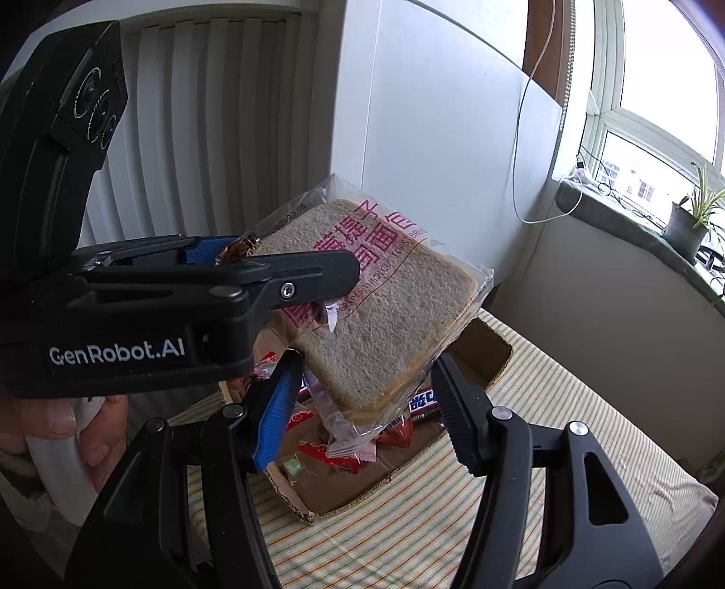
Input: Between the box seen at x=480, y=358 and the bread seen at x=385, y=308, which is nearer the lens?
(A) the box
(B) the bread
Output: B
Input: The striped cloth seen at x=554, y=385 or the chocolate bar seen at x=422, y=406, which one's closer?
(A) the chocolate bar
(B) the striped cloth
Output: A
Input: Estimate, in the real 3D scene, the distance from the striped cloth seen at x=554, y=385 to the bread seen at x=385, y=308.
(A) 33.1 cm
(B) 19.8 cm
Output: A
Input: quick q: the point at x=560, y=425 farther from cam than the point at x=558, y=156?
(A) Yes
(B) No
Output: B
Input: How far does the point at x=533, y=163 lie from the point of view of this shot?
(A) 67.4 cm
(B) 47.8 cm
Output: B
Input: Estimate the camera's range to the point at x=480, y=79.
(A) 14.2 cm
(B) 26.0 cm
Output: B
Input: Could you check which is nearer to the camera, the point at x=155, y=424 or the point at x=438, y=364?
(A) the point at x=155, y=424
(B) the point at x=438, y=364
Output: A
Input: Give the depth of the point at x=460, y=161 relative to the camera.
(A) 17.6 cm
(B) 32.7 cm
Output: B
